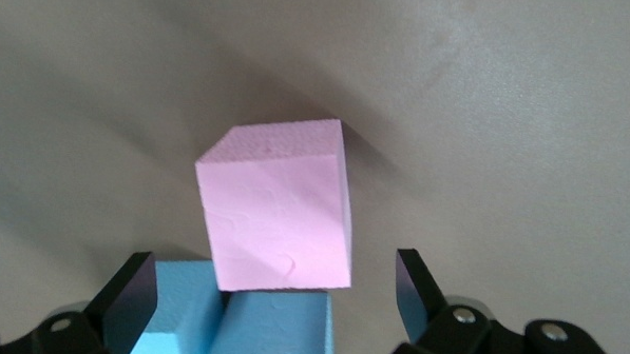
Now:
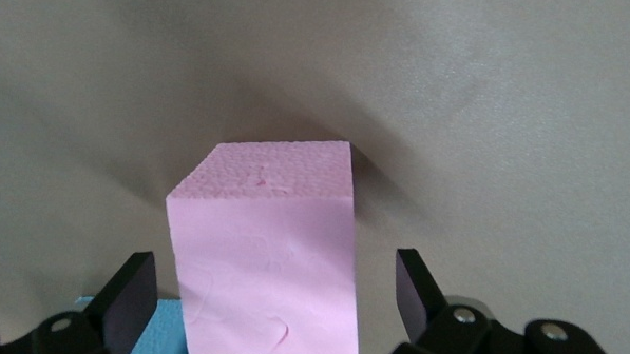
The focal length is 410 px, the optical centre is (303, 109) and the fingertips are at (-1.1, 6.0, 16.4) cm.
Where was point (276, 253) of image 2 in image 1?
[281, 202]
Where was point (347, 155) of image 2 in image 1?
[337, 129]
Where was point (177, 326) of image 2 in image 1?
[208, 277]
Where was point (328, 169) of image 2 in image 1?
[320, 138]
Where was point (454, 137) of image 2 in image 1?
[426, 111]
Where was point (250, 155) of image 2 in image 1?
[259, 133]
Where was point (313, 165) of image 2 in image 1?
[309, 136]
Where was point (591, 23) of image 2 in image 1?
[531, 10]
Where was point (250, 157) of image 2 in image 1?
[259, 134]
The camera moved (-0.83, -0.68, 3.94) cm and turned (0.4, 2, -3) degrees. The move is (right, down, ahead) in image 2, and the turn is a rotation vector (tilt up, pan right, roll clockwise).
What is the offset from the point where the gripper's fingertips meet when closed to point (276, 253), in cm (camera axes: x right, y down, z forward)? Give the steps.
In image 1: (281, 202)
Lens distortion: small
Corrected for the turn = (281, 202) rotated by (-0.4, -2, 3) degrees = (262, 204)
Shift in y = 204 − 253 = -49 px
Pixels from centre = 204 − 109 = 95 px
Depth = (focal length × move down − pixels from centre × move ahead) / shift = (410 × (-0.68) − 95 × 3.94) / (-49) = (-278.8 − 374.3) / (-49) = -653.1 / (-49) = 13.3 cm
Right of the camera = (x − centre x) × depth / focal length = (276 − 303) × 13.3 / 410 = -0.9 cm
Down from the camera = (y − centre y) × depth / focal length = (253 − 109) × 13.3 / 410 = 4.7 cm
From the fingertips = (right, down, depth) − fingertips = (-0.9, 4.7, 13.3) − (-1.1, 6.0, 16.4) = (0.2, -1.3, -3.1) cm
Would the fingertips close on that exact spot? maybe
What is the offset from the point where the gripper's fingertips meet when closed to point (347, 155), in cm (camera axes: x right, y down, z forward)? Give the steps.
In image 1: (337, 129)
Lens distortion: small
Corrected for the turn = (337, 129) rotated by (-0.4, -2, 3) degrees = (321, 133)
Shift in x = 321 − 347 = -26 px
Pixels from centre = 321 − 303 = 18 px
Depth = (focal length × move right − pixels from centre × move ahead) / shift = (410 × (-0.83) − 18 × 3.94) / (-26) = (-340.3 − 70.92) / (-26) = -411.22 / (-26) = 15.8 cm
Right of the camera = (x − centre x) × depth / focal length = (347 − 303) × 15.8 / 410 = 1.7 cm
Down from the camera = (y − centre y) × depth / focal length = (155 − 109) × 15.8 / 410 = 1.8 cm
From the fingertips = (right, down, depth) − fingertips = (1.7, 1.8, 15.8) − (-1.1, 6.0, 16.4) = (2.8, -4.2, -0.6) cm
Would the fingertips close on that exact spot? no
